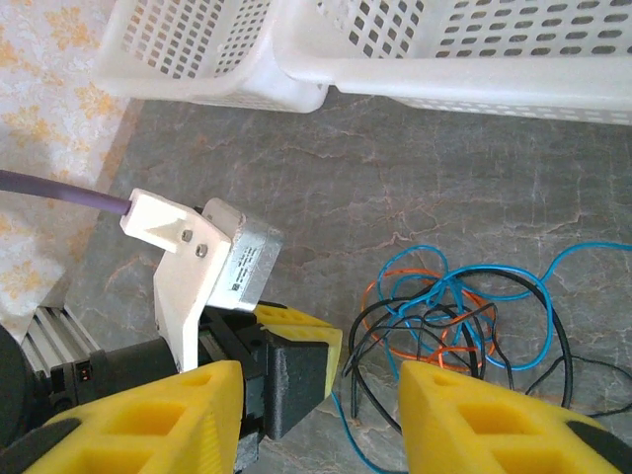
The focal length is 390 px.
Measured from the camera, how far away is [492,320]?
0.706 ft

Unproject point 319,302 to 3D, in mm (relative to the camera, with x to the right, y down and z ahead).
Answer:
(0, 51, 287)

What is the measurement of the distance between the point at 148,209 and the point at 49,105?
1.601ft

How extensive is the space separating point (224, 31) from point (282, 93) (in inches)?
8.85

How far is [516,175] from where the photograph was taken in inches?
8.96

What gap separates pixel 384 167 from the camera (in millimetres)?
282

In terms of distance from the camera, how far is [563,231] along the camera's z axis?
8.14 inches

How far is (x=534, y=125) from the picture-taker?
8.98 inches

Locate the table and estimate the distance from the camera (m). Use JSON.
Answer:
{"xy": [395, 178], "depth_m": 0.275}

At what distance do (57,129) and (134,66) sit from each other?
23.1cm

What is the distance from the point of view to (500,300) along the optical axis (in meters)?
0.216

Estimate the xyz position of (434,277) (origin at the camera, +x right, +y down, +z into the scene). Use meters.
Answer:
(0.072, 0.028, 0.241)

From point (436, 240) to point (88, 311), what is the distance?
1.485ft

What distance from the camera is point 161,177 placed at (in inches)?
18.15

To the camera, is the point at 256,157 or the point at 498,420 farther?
the point at 256,157

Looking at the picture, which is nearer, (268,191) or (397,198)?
(397,198)

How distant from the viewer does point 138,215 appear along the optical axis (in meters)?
0.172

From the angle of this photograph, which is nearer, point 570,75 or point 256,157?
point 570,75
